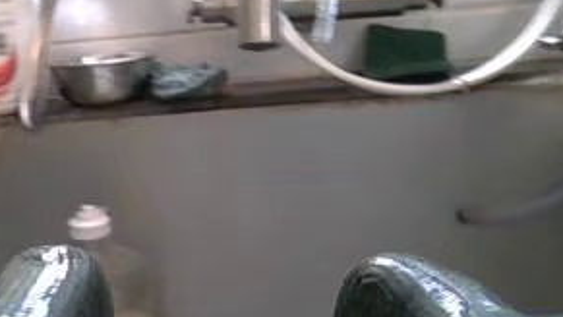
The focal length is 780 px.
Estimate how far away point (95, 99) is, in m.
0.58
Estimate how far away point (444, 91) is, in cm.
55.5
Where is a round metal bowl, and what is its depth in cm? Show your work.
Location: (113, 76)
Endpoints: (57, 84), (148, 75)
Size in pixels = √((148 − 57)² + (84 − 75)²) = 91 px
Real size ≈ 6.9 cm
Distance from the camera = focal length × real size / size in pixels = 780 × 6.9 / 91 = 59.1 cm
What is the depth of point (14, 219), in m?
0.61
